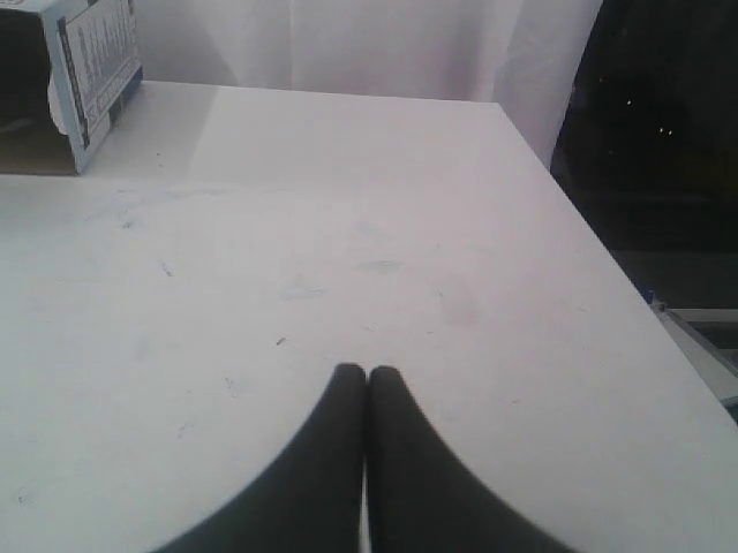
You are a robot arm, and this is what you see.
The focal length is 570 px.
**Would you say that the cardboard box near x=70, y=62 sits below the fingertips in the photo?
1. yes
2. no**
2

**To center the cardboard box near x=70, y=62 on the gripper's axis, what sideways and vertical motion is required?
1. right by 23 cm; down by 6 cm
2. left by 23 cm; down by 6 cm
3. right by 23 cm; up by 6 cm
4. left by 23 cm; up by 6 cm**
4

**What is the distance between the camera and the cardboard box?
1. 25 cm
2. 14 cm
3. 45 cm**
3

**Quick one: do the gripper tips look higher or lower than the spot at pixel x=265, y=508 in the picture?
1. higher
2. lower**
1

